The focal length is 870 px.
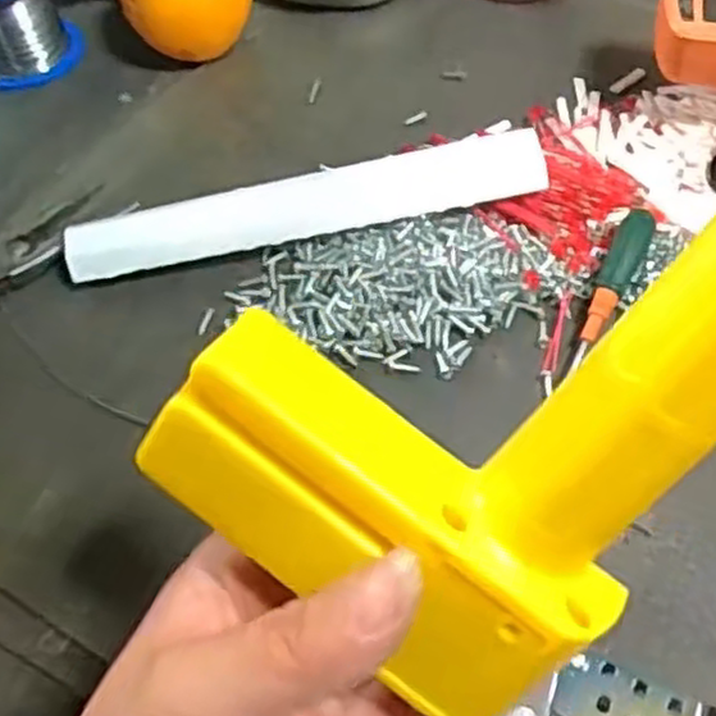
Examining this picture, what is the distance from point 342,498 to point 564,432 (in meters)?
0.052

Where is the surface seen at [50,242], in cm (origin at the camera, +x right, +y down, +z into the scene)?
(-14.5, -5.6, 42.3)

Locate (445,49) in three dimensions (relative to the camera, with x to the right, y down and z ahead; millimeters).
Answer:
(53, -187, 506)

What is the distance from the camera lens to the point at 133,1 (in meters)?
0.478

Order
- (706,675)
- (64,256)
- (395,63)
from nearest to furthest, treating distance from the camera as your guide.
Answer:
(706,675), (64,256), (395,63)

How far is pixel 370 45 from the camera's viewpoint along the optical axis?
1.675 feet

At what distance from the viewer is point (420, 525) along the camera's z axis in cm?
19.8

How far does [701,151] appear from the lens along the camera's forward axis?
425 mm

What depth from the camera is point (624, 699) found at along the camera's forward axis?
28.5cm

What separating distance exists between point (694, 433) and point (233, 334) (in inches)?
4.12

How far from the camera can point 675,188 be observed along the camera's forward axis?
416mm

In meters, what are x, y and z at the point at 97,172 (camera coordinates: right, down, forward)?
(-0.133, -0.097, 0.452)

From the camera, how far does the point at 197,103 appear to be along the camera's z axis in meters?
0.486

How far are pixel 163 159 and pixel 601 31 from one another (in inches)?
10.70

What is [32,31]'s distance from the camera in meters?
0.507

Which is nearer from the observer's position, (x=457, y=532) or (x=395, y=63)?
(x=457, y=532)

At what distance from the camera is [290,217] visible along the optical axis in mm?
417

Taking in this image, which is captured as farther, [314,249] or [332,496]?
[314,249]

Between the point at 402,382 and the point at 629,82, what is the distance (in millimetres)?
239

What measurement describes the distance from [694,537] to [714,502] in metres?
0.017

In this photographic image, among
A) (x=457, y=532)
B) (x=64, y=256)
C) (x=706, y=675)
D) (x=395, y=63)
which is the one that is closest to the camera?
(x=457, y=532)

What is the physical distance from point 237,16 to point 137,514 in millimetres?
290

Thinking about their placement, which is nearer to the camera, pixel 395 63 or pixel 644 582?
pixel 644 582
